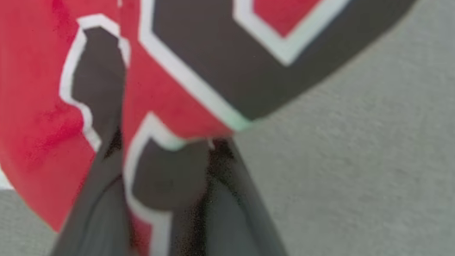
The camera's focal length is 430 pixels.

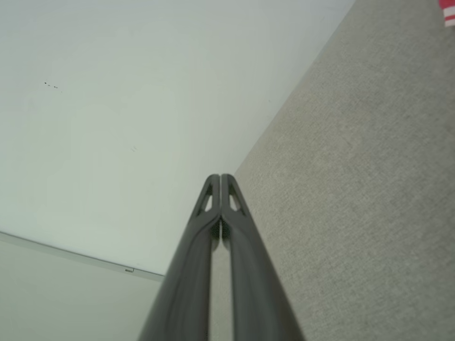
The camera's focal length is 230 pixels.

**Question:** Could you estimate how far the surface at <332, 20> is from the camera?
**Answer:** Around 507 mm.

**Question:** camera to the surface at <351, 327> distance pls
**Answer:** Maybe 163 mm.

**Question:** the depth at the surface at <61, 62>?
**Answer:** About 547 mm from the camera.

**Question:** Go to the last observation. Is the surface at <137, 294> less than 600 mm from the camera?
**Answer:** No.

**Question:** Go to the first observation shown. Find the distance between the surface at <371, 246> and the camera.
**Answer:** Estimated at 255 mm.

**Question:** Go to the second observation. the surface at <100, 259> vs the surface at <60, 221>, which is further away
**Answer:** The surface at <100, 259> lies farther out.

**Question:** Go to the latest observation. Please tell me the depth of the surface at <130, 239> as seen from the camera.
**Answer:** About 952 mm.

